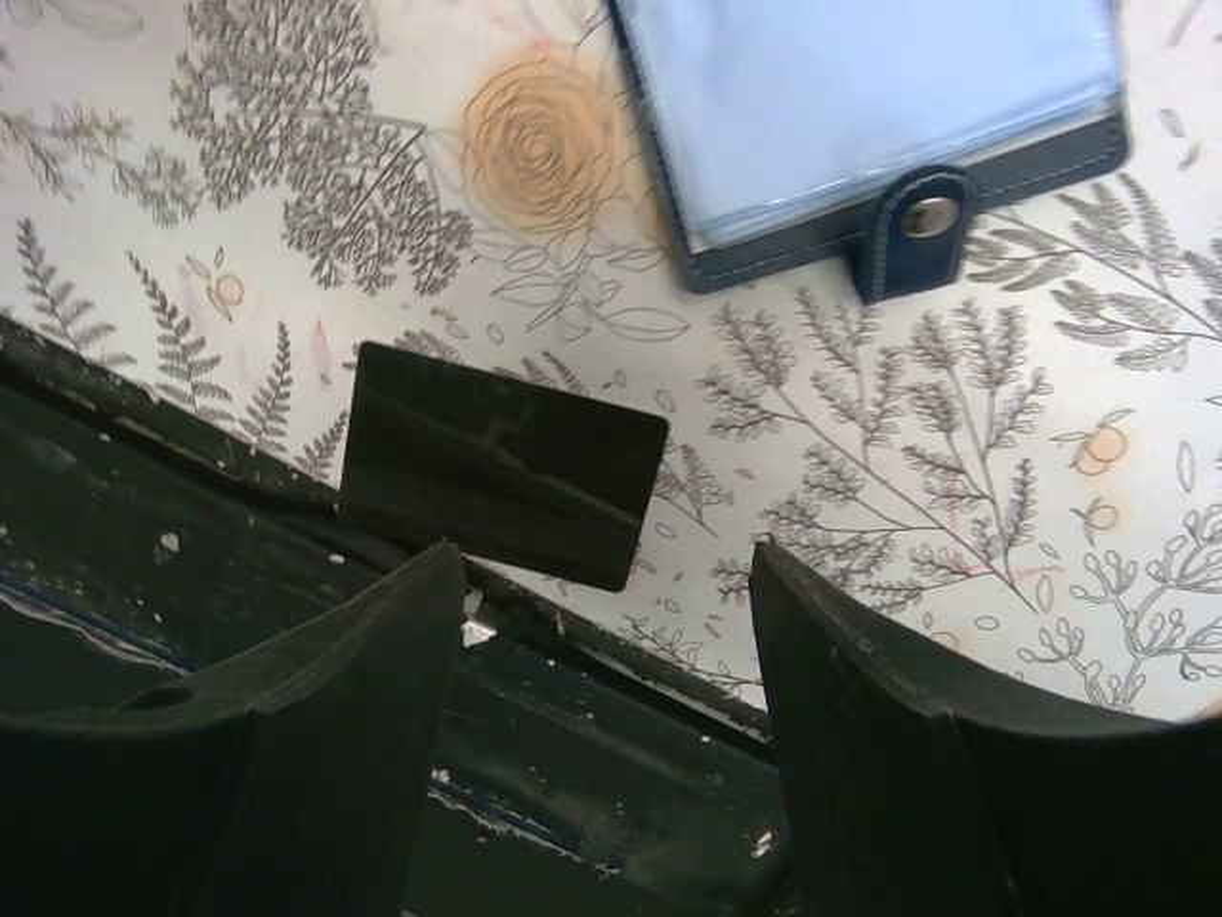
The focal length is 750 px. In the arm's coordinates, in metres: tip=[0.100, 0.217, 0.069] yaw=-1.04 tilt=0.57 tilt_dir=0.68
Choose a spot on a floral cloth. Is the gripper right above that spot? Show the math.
Floral cloth: at (256, 186)
Where the gripper would land: (626, 475)
Offset right in the image ≈ -0.095 m
Offset up in the image ≈ 0.074 m
Image right, in the arm's axes = (cos(yaw), sin(yaw)) = (cos(-1.04), sin(-1.04)) = (0.506, -0.862)
Image up, in the arm's axes = (-sin(yaw), cos(yaw)) = (0.862, 0.506)
Move = offset right · image right + offset up · image up = -0.095 · (0.506, -0.862) + 0.074 · (0.862, 0.506) = (0.016, 0.119) m
Goal = tip + move = (0.100, 0.217) + (0.016, 0.119) = (0.116, 0.336) m
Length of the move = √(0.016² + 0.119²) = 0.120 m
Lined up (within 0.02 m)? 0.120 ≥ 0.02, so no
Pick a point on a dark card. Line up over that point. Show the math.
Dark card: at (524, 472)
Where the gripper would land: (626, 475)
Offset right in the image ≈ -0.028 m
Offset up in the image ≈ -0.001 m
Image right, in the arm's axes = (cos(yaw), sin(yaw)) = (cos(-1.04), sin(-1.04)) = (0.506, -0.862)
Image up, in the arm's axes = (-sin(yaw), cos(yaw)) = (0.862, 0.506)
Move = offset right · image right + offset up · image up = -0.028 · (0.506, -0.862) + (-0.001) · (0.862, 0.506) = (-0.015, 0.024) m
Goal = tip + move = (0.100, 0.217) + (-0.015, 0.024) = (0.085, 0.241) m
Length of the move = √((-0.015)² + 0.024²) = 0.028 m
Already lined up (within 0.02 m)? 0.028 ≥ 0.02, so no
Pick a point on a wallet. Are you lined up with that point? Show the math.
Wallet: at (816, 128)
Where the gripper would land: (626, 475)
Offset right in the image ≈ 0.041 m
Offset up in the image ≈ 0.086 m
Image right, in the arm's axes = (cos(yaw), sin(yaw)) = (cos(-1.04), sin(-1.04)) = (0.506, -0.862)
Image up, in the arm's axes = (-sin(yaw), cos(yaw)) = (0.862, 0.506)
Move = offset right · image right + offset up · image up = 0.041 · (0.506, -0.862) + 0.086 · (0.862, 0.506) = (0.095, 0.008) m
Goal = tip + move = (0.100, 0.217) + (0.095, 0.008) = (0.195, 0.225) m
Length of the move = √(0.095² + 0.008²) = 0.095 m
Lined up (within 0.02 m)? 0.095 ≥ 0.02, so no
